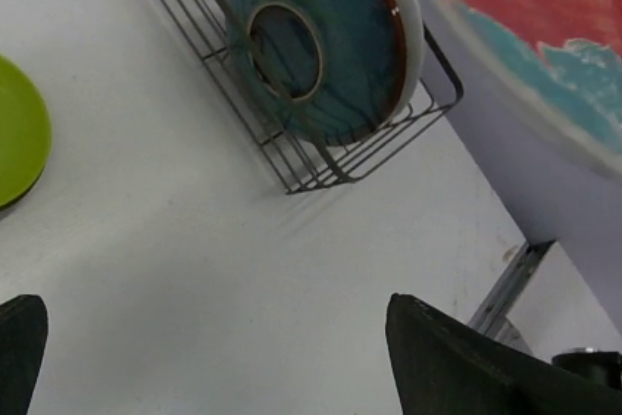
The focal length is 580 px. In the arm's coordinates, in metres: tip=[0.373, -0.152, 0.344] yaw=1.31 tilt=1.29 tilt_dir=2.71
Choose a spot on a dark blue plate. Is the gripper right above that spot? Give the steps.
Dark blue plate: at (318, 30)
Spot straight below the gripper: (3, 407)
Error right in the picture ≈ 0.188 m
Error up in the picture ≈ 0.304 m
Picture right, in the arm's axes = (cos(yaw), sin(yaw)) = (cos(1.31), sin(1.31)) = (0.258, 0.966)
Picture up, in the arm's axes = (-sin(yaw), cos(yaw)) = (-0.966, 0.258)
Move = error right × picture right + error up × picture up = 0.188 × (0.258, 0.966) + 0.304 × (-0.966, 0.258) = (-0.245, 0.260) m
New position = tip + move = (0.373, -0.152) + (-0.245, 0.260) = (0.128, 0.108) m
Length of the move = √((-0.245)² + 0.260²) = 0.357 m
Lined up (within 0.02 m)? 0.357 ≥ 0.02, so no
